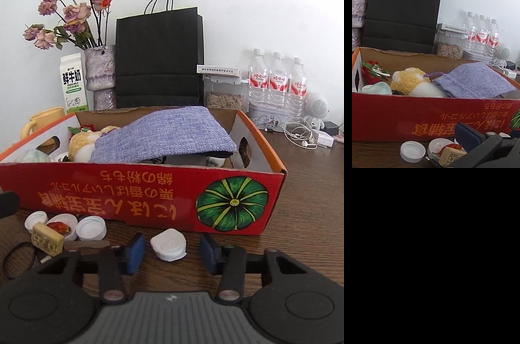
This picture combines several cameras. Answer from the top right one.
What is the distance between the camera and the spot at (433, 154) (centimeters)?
Roughly 18.8 centimeters from the viewpoint.
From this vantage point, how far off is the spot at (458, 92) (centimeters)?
The depth is 24.7 centimeters.
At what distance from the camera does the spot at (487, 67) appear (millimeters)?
Estimated at 330 millimeters.
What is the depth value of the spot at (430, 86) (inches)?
I'd say 10.6 inches.
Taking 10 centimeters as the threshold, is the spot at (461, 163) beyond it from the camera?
no
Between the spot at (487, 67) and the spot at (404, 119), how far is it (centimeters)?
About 21.4 centimeters.
